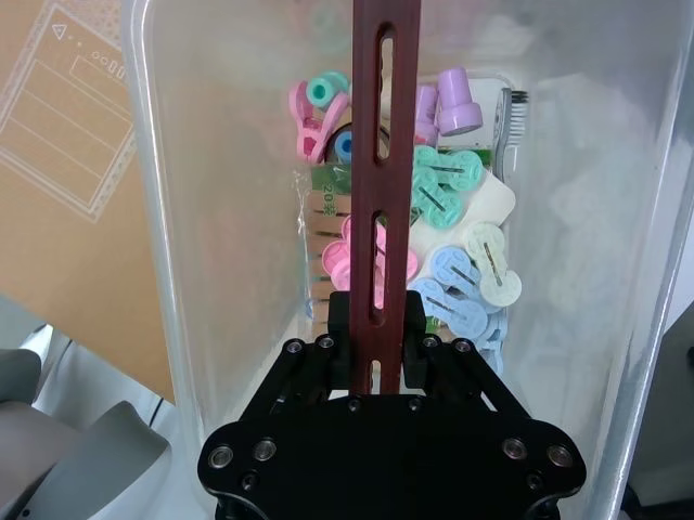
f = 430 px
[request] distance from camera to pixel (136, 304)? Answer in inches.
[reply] 18.4 inches
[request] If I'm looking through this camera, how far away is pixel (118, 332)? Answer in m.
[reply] 0.472 meters
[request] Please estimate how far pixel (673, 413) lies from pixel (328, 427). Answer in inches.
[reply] 45.8 inches
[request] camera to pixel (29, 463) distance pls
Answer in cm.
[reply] 43.7 centimeters
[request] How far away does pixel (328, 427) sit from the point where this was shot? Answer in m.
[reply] 0.116 meters
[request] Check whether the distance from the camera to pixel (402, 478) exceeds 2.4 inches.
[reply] yes
